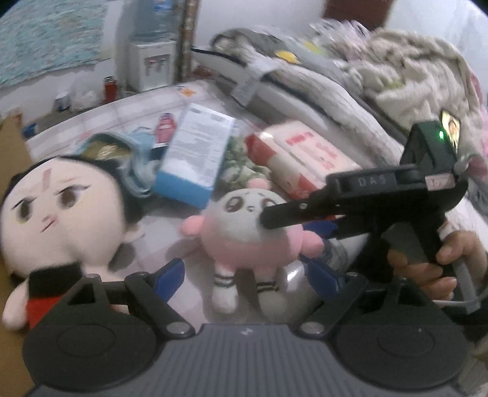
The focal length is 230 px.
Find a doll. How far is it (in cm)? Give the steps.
Location: (232, 236)
Endpoints: (214, 279), (301, 225)
Size in the image = √((301 - 214)² + (279 - 225)²) = 102 px
Actual size ≈ 9.4 cm
Distance from the camera = focal length · actual size / size in the image = 230 · 9.4 / 102 = 21.2 cm
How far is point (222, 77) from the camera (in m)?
0.490
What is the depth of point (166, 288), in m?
0.107
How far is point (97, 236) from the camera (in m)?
0.152
